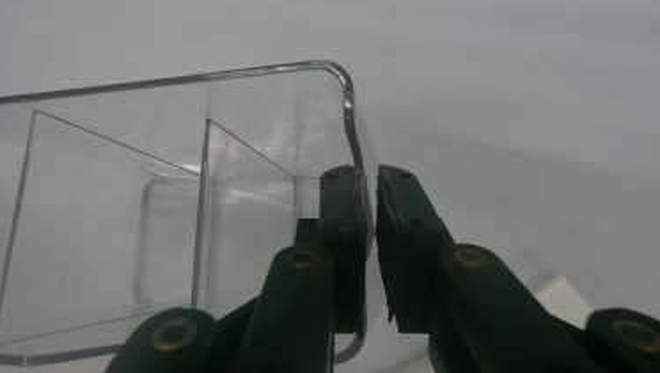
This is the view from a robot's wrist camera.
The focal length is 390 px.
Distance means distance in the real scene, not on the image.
Q: distance between pixel 524,169 and pixel 455,183?
The distance of pixel 524,169 from pixel 455,183 is about 0.029 meters.
From the camera, how far is pixel 458,119?
Pixel 458,119 appears at a camera distance of 0.173 meters.
Say how far pixel 458,119 is from pixel 109,350.
From pixel 458,119 to pixel 109,350 it is 0.200 meters.
How much distance separates the camera from pixel 524,169?
The photo places pixel 524,169 at a depth of 0.163 meters.
What's the camera depth reading for pixel 109,350?
From the viewpoint of this photo, pixel 109,350 is 0.188 meters away.
What's the distance between pixel 408,318 and pixel 481,15?
The 3D distance between pixel 408,318 and pixel 481,15 comes to 0.155 meters.
Estimate the camera's range to pixel 481,15.
The distance between the camera and pixel 481,15 comes out to 0.178 meters.
